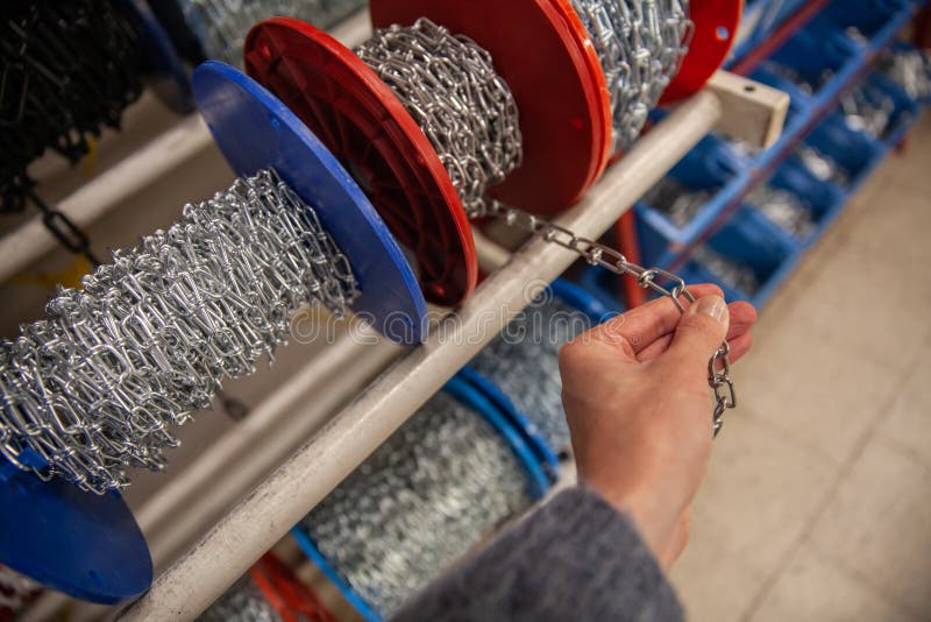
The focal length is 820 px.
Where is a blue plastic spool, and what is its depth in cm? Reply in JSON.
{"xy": [318, 186], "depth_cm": 47.0}
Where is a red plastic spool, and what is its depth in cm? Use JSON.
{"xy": [370, 146], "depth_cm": 49.5}
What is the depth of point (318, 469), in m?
0.490
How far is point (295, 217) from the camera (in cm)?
49.5
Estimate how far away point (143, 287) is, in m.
0.482
